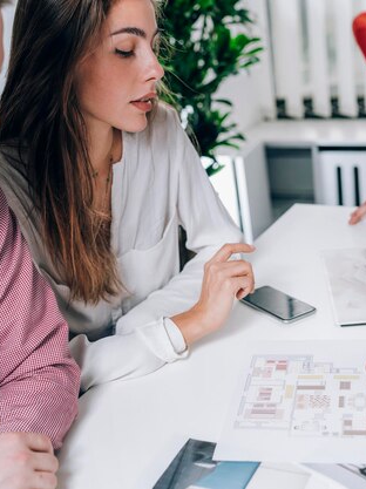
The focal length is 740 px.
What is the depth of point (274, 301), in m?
1.25
